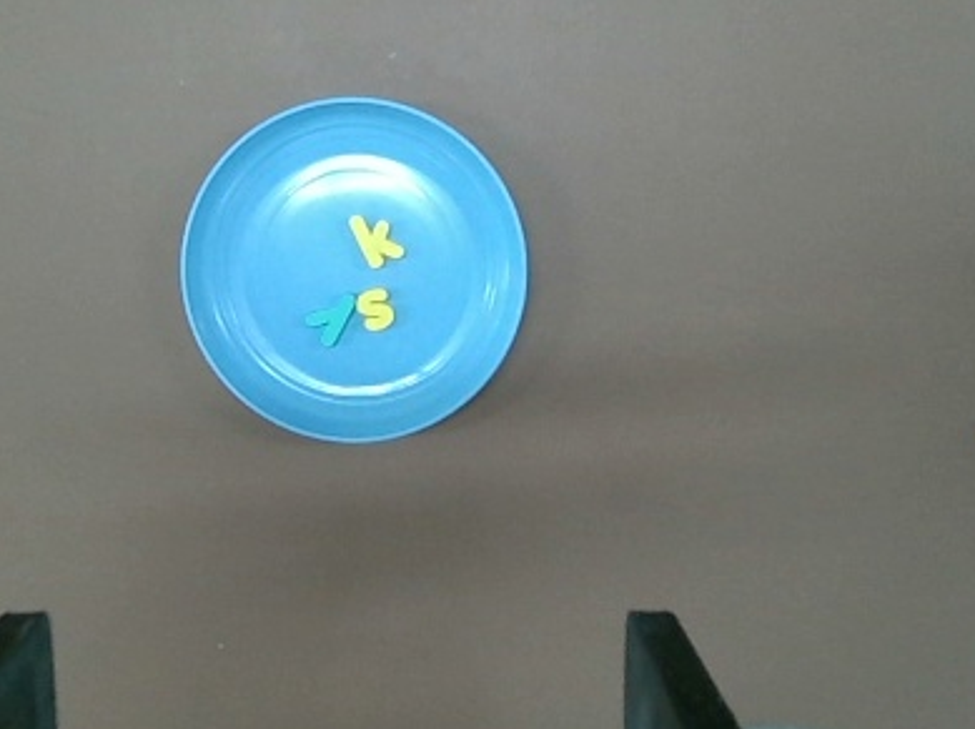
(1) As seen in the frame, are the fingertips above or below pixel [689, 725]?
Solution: The fingertips appear above pixel [689, 725] in the frame.
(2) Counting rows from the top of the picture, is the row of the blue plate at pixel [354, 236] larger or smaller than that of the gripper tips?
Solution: The row number is smaller for the blue plate at pixel [354, 236].
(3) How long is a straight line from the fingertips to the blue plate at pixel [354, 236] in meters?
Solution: The gap is 0.412 meters.
